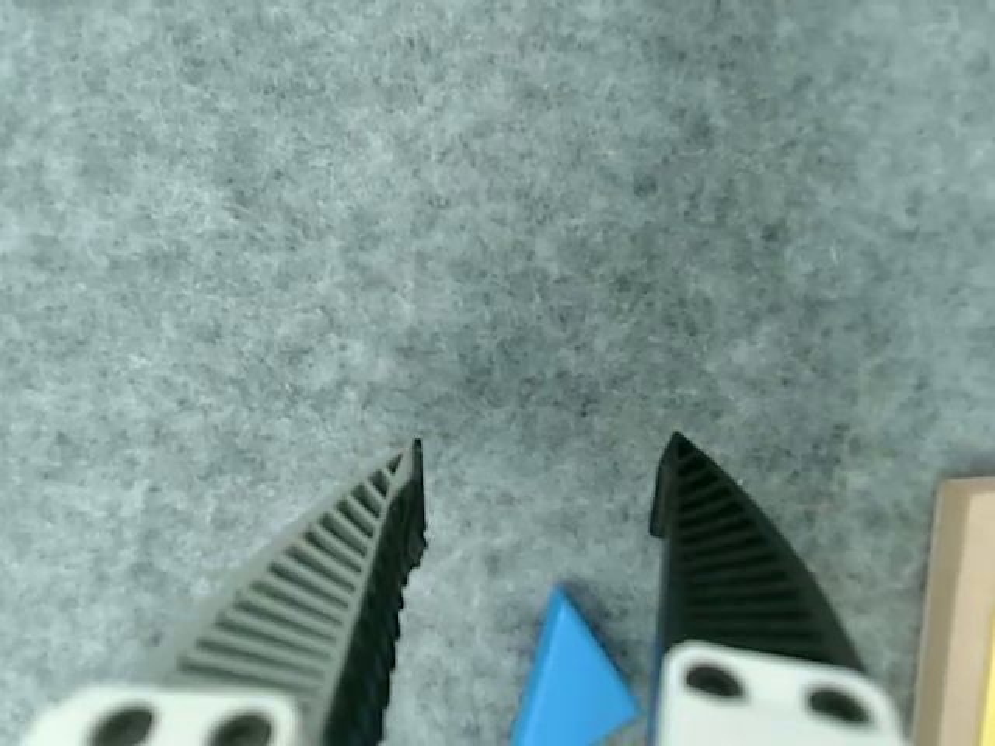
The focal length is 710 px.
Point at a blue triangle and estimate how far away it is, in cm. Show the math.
Pixel: (572, 684)
Opposite edges: (533, 665), (632, 693)
Apparent span = √((632 − 533)² + (693 − 665)²) = 103 px
Real span ≈ 2.1 cm
Distance = focal length × real span / apparent span = 710 × 2.1 / 103 = 14.5 cm
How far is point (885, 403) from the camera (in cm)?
14.8
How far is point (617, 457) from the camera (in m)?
0.144
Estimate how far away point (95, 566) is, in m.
0.137
